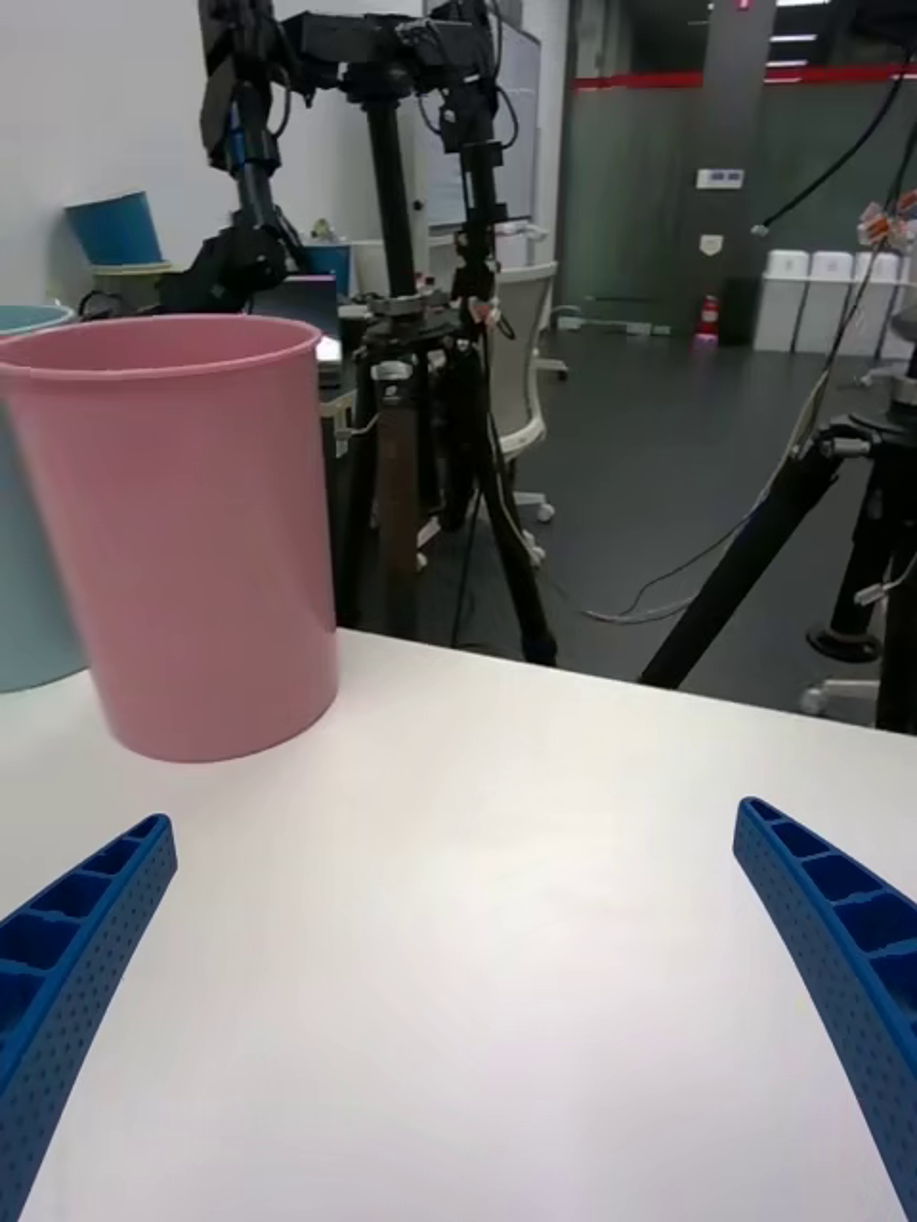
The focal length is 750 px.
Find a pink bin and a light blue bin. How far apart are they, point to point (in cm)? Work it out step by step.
Pink bin: pixel (186, 516), depth: about 35.3 cm
Light blue bin: pixel (37, 634), depth: about 48.7 cm
Gap in the image plane: about 15.8 cm
Depth gap = 48.7 - 35.3 = 13.4 cm
Straight-line distance = sqrt(gap in the image plane^2 + depth gap^2) = sqrt(15.8^2 + 13.4^2) = 20.7 cm
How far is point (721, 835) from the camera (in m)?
0.38
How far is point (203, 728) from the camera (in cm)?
41.8
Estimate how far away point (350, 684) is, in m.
0.50
